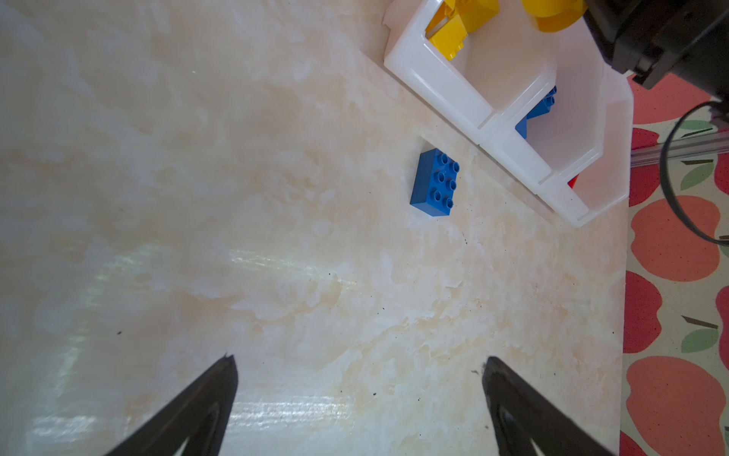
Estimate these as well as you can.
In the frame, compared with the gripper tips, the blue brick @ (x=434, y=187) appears higher.
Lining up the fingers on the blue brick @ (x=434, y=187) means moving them 66 millimetres right and 15 millimetres up.
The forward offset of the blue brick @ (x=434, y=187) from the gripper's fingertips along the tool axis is 146 millimetres.
